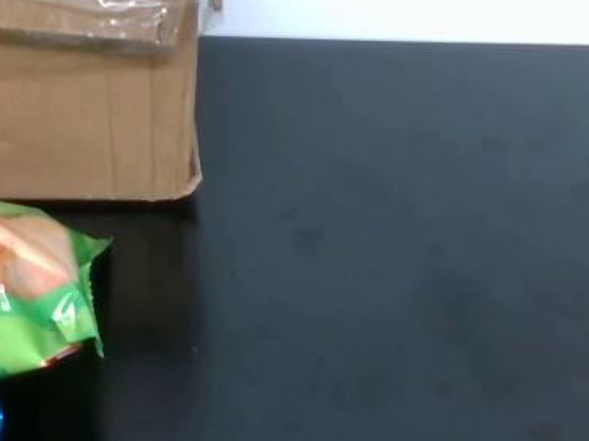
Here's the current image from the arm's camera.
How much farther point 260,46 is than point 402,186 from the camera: 11.0 centimetres.
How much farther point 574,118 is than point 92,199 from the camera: 10.1 centimetres.
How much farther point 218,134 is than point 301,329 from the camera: 12.0 centimetres.
